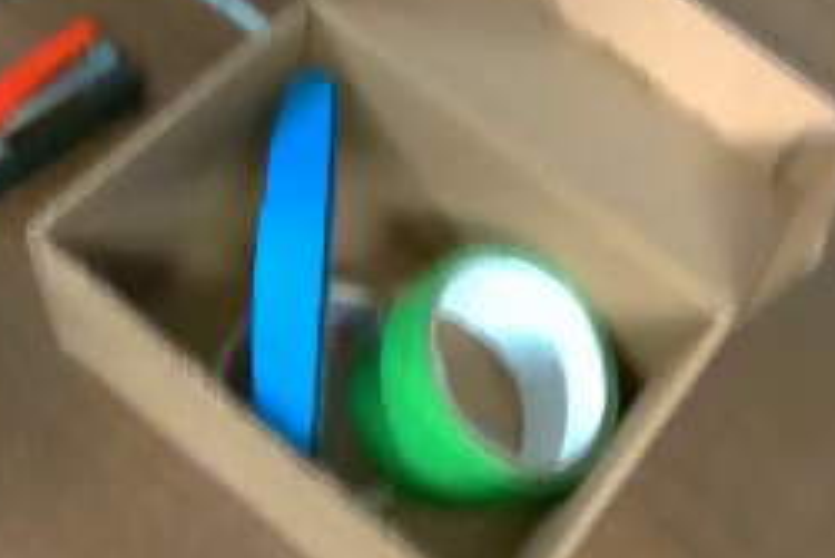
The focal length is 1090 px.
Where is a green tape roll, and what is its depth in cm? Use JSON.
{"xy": [492, 292], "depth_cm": 41.9}
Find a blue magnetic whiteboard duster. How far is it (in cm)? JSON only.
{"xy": [292, 238], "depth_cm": 37.0}
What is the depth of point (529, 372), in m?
0.423
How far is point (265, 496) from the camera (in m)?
0.382
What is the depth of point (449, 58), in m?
0.414
